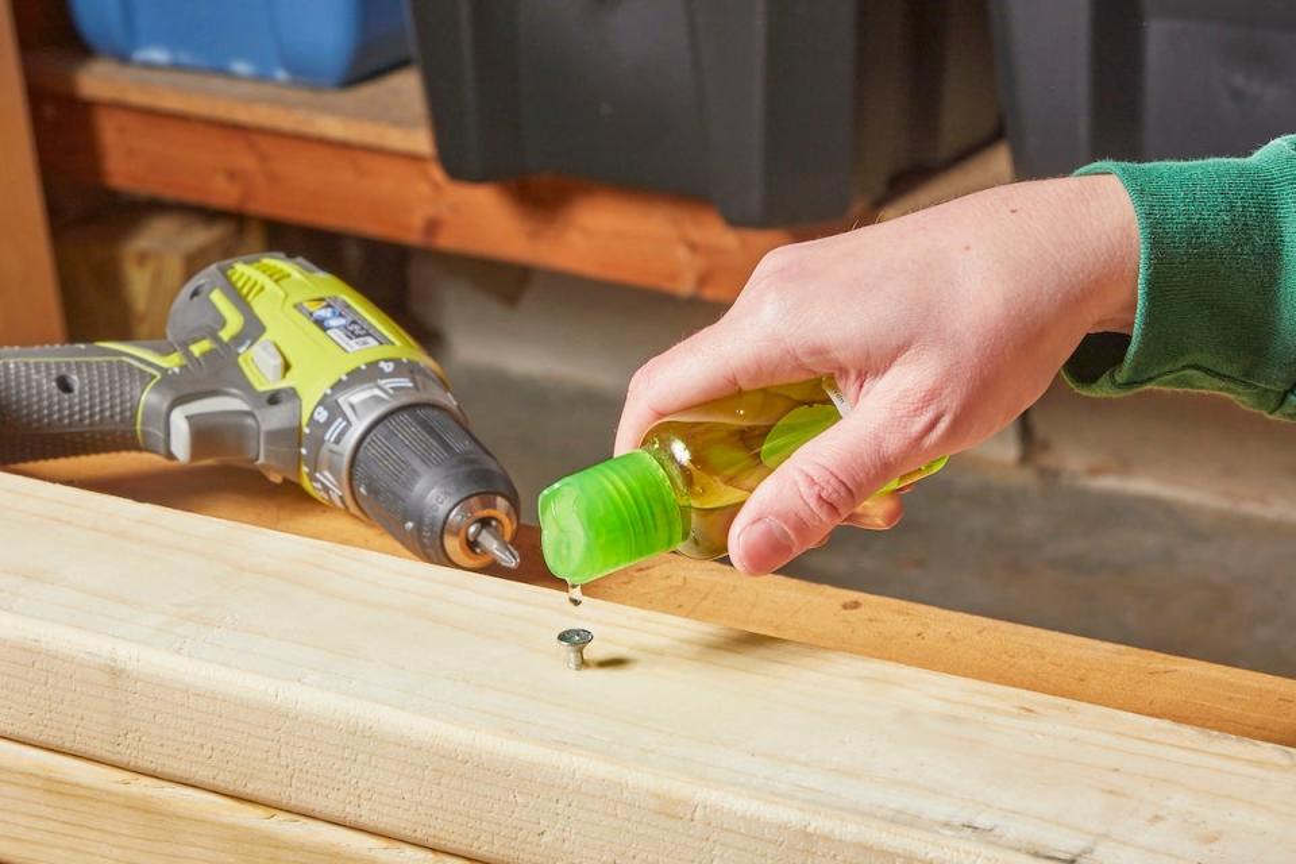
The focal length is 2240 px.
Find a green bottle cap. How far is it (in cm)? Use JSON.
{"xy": [609, 517], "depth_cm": 60.2}
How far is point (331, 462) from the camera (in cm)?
75.9
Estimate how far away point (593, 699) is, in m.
0.585
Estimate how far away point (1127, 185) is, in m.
0.613
